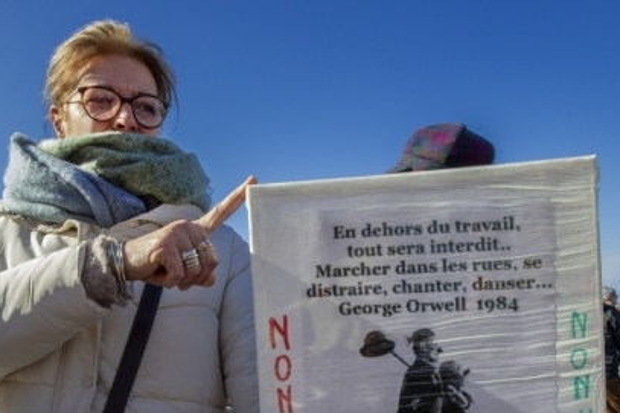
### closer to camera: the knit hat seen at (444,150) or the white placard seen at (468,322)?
The white placard

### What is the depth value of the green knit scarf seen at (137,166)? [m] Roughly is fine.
~1.46 metres

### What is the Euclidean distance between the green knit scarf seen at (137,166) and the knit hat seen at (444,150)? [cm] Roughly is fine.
~50 centimetres

